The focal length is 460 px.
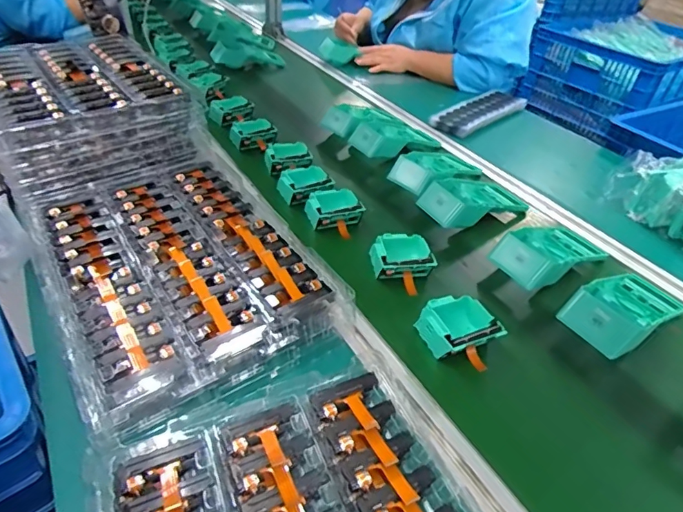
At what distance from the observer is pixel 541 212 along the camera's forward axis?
82.3cm

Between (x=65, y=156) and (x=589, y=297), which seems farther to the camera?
(x=65, y=156)

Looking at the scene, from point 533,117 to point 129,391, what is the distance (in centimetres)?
105.3

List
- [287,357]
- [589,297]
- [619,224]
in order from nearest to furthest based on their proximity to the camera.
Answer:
1. [287,357]
2. [589,297]
3. [619,224]

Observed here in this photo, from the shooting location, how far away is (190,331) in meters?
0.46

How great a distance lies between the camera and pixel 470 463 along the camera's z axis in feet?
1.43

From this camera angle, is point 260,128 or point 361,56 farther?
point 361,56

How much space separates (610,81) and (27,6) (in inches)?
71.23

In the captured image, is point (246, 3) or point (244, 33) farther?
point (246, 3)

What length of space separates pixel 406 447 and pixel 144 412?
9.02 inches

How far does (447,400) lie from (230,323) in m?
0.27

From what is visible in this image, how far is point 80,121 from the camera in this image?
0.62m

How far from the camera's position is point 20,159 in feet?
1.91

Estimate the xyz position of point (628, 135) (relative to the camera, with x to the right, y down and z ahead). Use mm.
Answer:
(627, -263, 1011)

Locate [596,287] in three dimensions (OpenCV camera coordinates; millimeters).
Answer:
(326, 40, 591)

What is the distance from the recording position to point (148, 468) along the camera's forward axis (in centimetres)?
37.2

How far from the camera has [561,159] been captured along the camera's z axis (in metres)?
1.04

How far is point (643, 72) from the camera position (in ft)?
5.14

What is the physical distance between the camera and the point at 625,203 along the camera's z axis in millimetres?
813

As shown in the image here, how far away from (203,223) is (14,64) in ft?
1.53

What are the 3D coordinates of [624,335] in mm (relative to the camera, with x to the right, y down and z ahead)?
(319, 89, 522)

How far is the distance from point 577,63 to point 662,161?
1.15 meters

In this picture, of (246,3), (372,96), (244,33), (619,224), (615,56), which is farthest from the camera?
(246,3)
